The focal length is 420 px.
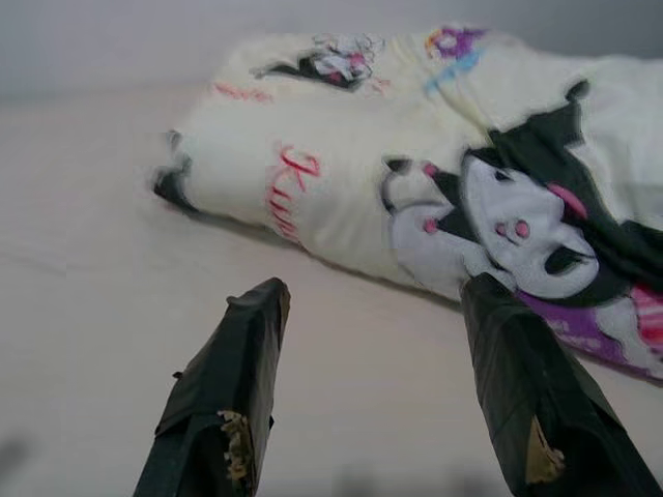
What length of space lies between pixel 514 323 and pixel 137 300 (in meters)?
0.35

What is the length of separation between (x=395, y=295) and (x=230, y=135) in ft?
0.69

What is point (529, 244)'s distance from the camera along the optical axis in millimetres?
263

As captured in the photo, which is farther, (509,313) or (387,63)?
(387,63)

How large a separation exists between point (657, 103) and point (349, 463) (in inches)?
11.94

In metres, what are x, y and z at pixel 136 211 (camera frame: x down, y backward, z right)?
(-0.034, -0.476, -0.223)

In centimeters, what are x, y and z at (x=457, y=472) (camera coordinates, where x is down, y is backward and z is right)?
(13.1, -23.6, 7.2)

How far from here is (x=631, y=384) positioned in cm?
26.0

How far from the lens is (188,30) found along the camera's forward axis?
87.6cm

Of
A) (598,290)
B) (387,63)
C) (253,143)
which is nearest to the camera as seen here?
(598,290)

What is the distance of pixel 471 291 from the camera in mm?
101

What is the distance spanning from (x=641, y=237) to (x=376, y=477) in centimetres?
21.0

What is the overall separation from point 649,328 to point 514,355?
0.23m

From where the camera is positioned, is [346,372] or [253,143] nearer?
[346,372]

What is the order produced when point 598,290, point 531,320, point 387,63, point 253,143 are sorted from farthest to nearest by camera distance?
point 387,63, point 253,143, point 598,290, point 531,320

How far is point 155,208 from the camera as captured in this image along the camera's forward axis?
47.7cm

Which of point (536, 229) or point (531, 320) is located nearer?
point (531, 320)

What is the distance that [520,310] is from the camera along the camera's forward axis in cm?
8.2

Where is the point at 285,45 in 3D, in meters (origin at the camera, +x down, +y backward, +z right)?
(-0.384, -0.814, -0.089)

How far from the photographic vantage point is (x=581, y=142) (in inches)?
11.12

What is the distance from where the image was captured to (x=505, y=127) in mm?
324

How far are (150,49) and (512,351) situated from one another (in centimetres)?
101.6

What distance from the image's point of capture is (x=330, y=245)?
35.5 cm
